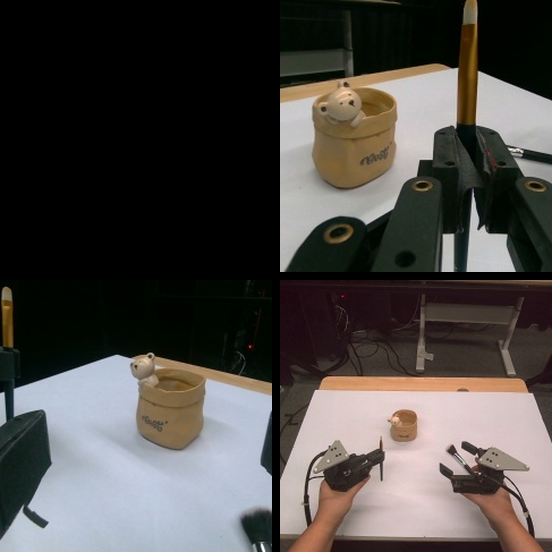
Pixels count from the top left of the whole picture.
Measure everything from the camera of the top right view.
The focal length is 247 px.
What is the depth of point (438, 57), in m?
1.504
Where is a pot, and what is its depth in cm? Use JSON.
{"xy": [354, 139], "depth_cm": 21.7}
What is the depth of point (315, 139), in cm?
23.5
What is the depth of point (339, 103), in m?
0.191
